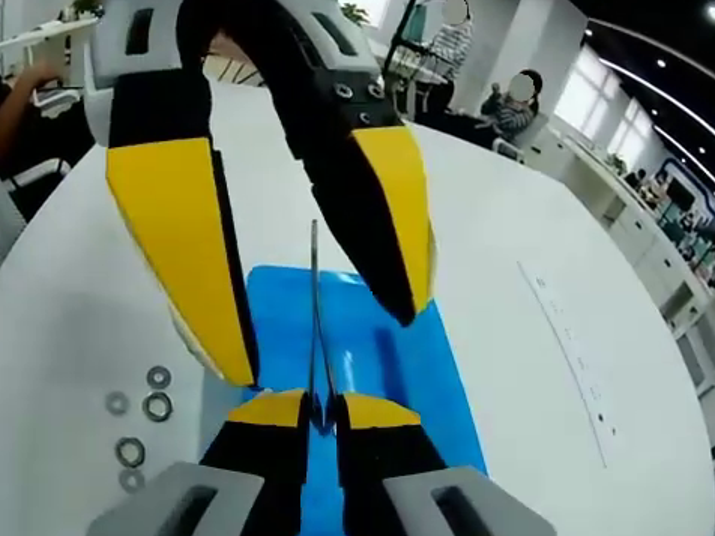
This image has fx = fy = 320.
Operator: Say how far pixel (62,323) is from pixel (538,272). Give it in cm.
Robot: ~53 cm
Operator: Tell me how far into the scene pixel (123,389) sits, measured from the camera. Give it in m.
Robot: ~0.14 m
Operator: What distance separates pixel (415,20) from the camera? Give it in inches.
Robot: ~53 in
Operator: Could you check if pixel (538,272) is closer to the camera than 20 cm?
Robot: No
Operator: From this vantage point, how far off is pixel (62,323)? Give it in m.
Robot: ~0.15 m
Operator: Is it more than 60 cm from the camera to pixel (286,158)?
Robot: No
